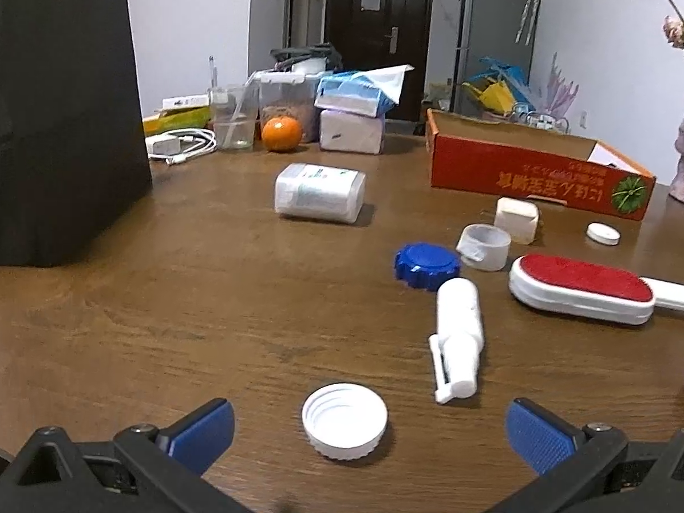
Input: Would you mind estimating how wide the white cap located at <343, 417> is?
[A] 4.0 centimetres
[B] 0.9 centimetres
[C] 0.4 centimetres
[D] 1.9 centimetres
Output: A
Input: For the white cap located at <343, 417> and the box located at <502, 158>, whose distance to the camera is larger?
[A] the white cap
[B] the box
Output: B
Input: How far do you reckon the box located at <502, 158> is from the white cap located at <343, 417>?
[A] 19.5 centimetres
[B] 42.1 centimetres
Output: B
